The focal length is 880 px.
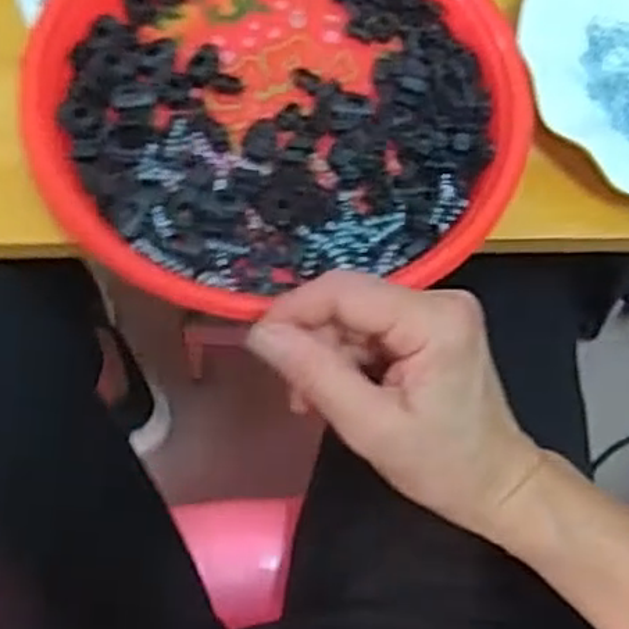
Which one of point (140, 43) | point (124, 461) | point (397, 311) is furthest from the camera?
point (124, 461)

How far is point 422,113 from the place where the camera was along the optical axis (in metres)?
0.46

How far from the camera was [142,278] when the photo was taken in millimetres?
391

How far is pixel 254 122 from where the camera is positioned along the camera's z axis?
45.5cm

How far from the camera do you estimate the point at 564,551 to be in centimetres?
34.3

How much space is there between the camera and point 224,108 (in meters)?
0.46

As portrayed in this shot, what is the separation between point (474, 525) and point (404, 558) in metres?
0.12

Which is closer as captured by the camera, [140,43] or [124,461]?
[140,43]

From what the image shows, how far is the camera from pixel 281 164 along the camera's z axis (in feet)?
1.46

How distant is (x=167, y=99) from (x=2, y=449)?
20.6 cm

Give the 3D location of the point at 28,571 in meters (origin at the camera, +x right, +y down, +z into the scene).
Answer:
(-0.159, 0.143, 0.468)

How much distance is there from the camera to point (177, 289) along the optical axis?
391 mm

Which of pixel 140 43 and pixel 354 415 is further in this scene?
pixel 140 43

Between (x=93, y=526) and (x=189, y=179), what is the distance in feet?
0.68

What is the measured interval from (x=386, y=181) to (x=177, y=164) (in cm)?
10.2

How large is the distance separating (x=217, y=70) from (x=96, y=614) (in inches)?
12.03

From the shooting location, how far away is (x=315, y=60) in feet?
1.56

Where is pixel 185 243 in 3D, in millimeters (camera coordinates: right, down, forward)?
(-61, -32, 417)

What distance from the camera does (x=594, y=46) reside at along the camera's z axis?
499 millimetres

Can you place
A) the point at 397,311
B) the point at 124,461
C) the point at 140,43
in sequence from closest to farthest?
the point at 397,311
the point at 140,43
the point at 124,461

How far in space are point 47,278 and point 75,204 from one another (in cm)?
9.3

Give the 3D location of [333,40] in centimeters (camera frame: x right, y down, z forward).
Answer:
(0.9, -14.1, 48.5)
